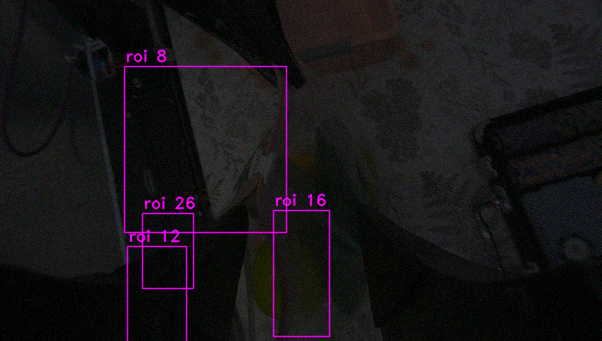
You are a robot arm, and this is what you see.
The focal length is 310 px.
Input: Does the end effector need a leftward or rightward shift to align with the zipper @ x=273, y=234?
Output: left
